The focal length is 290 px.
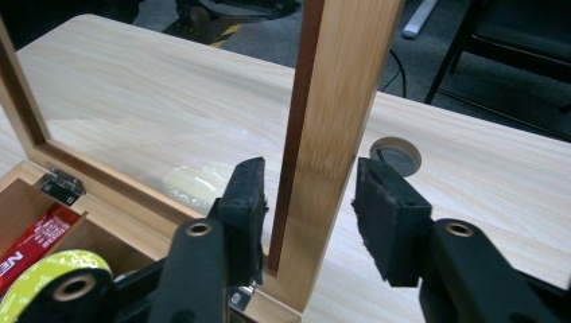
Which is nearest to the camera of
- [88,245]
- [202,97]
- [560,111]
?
[88,245]

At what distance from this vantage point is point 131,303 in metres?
0.060

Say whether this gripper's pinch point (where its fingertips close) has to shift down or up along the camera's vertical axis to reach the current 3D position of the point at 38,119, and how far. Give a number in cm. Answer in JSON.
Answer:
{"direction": "up", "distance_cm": 3.5}

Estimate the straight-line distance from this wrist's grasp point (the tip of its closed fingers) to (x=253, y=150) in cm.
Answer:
19.7

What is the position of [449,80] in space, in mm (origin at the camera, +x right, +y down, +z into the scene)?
(721, -357, 1278)

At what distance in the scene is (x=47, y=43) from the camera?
43.9cm

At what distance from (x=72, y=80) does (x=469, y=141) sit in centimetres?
48.8

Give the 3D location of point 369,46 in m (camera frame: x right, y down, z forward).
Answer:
(0.018, -0.024, 0.061)

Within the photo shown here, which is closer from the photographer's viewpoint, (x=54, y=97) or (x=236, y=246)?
(x=236, y=246)

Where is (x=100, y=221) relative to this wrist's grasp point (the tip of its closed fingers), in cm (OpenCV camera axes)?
(-12.5, 3.1, 7.1)

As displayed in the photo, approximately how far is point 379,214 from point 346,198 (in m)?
0.191

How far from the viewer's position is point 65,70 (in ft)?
1.311

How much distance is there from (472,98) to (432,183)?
116.8 centimetres

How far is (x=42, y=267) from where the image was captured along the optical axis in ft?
0.548

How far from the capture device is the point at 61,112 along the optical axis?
0.352 m

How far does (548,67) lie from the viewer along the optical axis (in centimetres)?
73.0

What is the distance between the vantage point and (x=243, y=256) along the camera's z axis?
0.074 metres

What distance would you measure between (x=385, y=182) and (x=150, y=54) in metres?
0.424

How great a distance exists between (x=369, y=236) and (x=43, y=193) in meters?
0.226

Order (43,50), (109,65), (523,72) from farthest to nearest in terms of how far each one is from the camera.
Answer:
(523,72)
(43,50)
(109,65)

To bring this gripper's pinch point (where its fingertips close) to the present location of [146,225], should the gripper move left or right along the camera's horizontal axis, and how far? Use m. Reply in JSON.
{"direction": "left", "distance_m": 0.095}

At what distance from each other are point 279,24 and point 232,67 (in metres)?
1.334

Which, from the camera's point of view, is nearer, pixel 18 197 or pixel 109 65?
pixel 18 197

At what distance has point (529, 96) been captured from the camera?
1.199 m

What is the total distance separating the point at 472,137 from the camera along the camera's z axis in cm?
30.1

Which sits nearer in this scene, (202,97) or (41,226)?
(41,226)

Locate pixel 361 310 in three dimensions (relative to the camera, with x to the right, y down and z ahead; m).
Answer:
(0.057, 0.110, 0.215)
